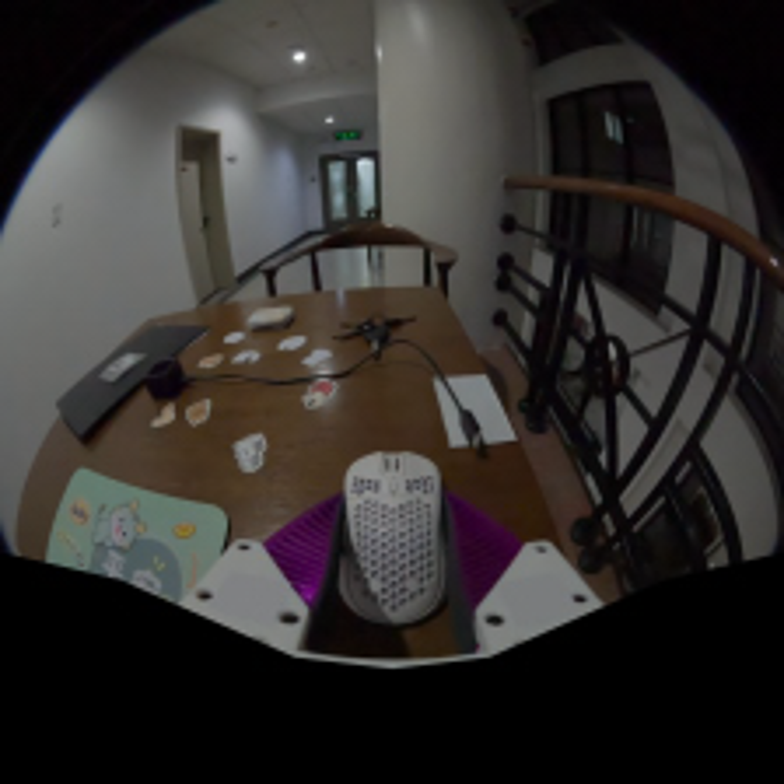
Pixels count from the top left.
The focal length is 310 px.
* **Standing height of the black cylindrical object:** 3.0 centimeters
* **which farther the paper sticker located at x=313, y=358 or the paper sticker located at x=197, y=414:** the paper sticker located at x=313, y=358
